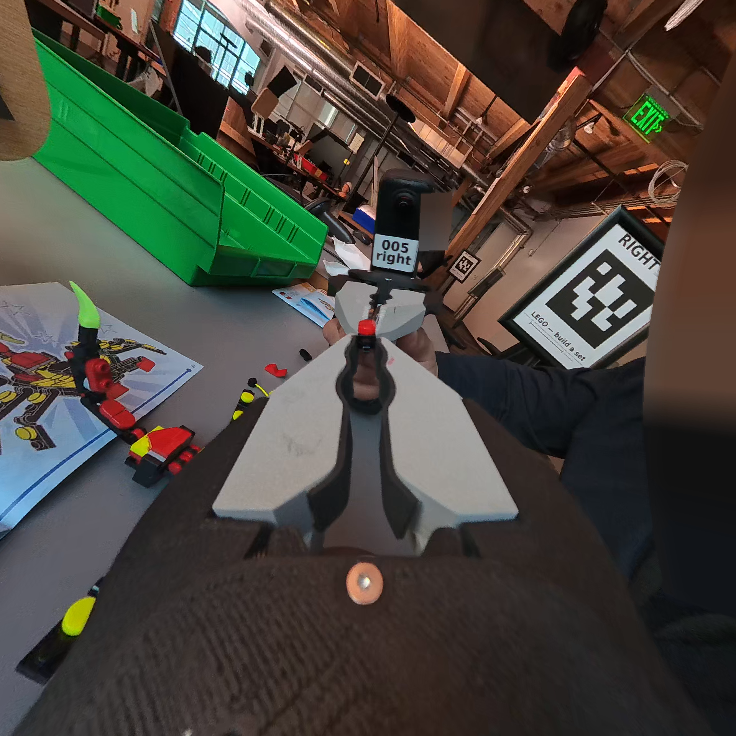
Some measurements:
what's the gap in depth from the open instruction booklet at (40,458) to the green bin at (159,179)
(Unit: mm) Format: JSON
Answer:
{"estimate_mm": 151}
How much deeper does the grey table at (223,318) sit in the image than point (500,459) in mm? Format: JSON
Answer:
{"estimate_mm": 217}
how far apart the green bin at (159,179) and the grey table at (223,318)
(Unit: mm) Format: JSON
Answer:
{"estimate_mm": 130}
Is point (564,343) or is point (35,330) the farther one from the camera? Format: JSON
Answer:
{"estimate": "point (564,343)"}
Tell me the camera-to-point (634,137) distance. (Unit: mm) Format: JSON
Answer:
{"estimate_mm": 3088}
